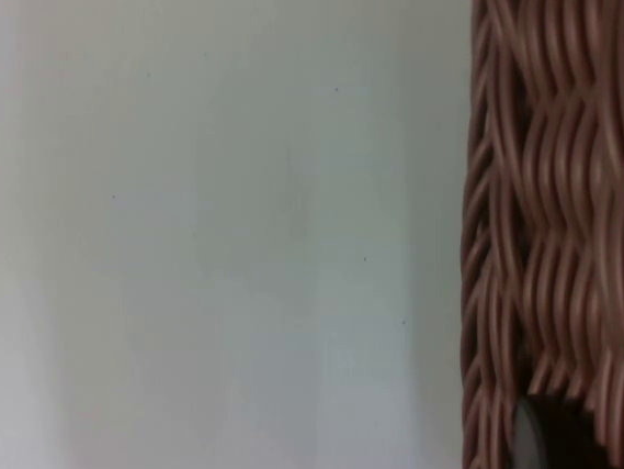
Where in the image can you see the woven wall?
(560, 234)

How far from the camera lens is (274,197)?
25.0 cm

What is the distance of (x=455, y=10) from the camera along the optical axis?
0.909 ft

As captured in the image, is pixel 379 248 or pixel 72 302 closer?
pixel 72 302

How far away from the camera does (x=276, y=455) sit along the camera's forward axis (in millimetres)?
256

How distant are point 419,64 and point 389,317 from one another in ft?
0.337

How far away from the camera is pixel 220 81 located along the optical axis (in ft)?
0.784

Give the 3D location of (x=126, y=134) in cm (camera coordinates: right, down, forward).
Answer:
(-6.1, -3.3, 22.7)

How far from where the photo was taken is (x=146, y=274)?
9.13 inches

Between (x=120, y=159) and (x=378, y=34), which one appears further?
(x=378, y=34)

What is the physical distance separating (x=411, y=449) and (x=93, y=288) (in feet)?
0.483

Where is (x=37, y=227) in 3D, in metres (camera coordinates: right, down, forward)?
(-0.087, -0.002, 0.217)

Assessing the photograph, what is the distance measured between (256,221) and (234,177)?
18 mm

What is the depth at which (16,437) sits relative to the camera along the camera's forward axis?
0.218 metres

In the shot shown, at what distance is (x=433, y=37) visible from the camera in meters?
0.274

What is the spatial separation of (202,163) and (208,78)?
2.9cm

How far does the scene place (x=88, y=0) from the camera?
0.722 feet
